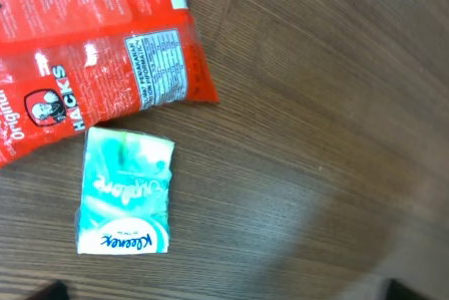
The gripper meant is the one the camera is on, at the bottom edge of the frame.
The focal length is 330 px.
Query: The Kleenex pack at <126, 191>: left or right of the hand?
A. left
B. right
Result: A
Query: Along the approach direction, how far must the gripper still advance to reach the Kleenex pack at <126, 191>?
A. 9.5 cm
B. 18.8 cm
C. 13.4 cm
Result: A
